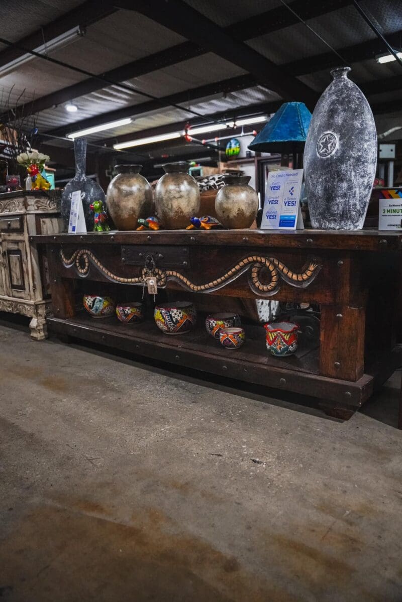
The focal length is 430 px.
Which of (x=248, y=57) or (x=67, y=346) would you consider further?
(x=248, y=57)

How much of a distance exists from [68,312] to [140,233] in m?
0.96

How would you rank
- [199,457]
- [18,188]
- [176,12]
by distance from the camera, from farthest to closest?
[176,12], [18,188], [199,457]

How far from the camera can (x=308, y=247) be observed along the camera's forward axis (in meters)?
1.52

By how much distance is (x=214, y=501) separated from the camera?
3.88ft

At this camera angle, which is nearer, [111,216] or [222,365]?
[222,365]

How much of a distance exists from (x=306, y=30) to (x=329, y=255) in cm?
425

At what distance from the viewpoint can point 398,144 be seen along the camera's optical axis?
7234mm

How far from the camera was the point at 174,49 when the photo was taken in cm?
516

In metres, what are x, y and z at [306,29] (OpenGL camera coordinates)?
(1.14, 2.93, -4.64)

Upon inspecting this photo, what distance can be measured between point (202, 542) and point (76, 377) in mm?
1311

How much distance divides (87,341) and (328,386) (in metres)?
1.72

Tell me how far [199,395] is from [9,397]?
86cm

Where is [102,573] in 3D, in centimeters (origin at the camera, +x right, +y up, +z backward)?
(-22, -60, -95)

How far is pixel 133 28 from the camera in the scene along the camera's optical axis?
15.2 ft

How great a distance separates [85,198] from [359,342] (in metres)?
1.91

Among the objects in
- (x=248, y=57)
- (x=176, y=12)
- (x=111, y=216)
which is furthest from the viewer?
(x=248, y=57)

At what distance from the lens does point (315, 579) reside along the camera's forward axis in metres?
0.92

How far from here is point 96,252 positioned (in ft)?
7.70

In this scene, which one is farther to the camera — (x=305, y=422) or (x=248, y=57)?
(x=248, y=57)

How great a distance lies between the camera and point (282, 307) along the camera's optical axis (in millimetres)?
2797

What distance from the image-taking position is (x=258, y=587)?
90 centimetres

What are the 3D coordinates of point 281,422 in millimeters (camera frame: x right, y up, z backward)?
(306, -459, -1631)
